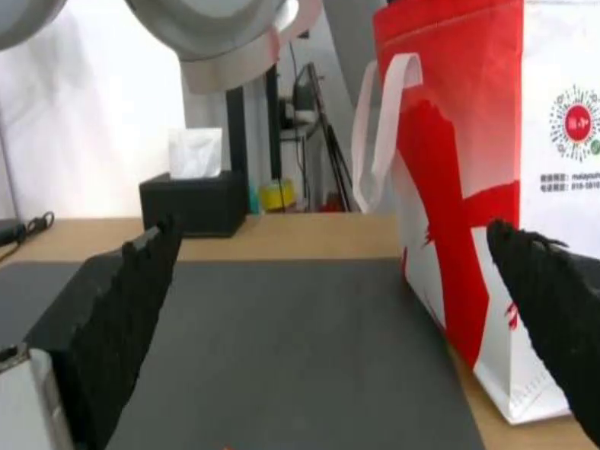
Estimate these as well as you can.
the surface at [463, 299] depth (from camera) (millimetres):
346
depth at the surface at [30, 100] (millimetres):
976
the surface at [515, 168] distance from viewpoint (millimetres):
295
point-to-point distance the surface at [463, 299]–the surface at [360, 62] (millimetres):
1714
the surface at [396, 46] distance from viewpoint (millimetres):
364
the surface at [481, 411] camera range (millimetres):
339
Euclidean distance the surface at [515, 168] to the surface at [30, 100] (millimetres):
1134
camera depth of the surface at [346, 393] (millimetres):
368
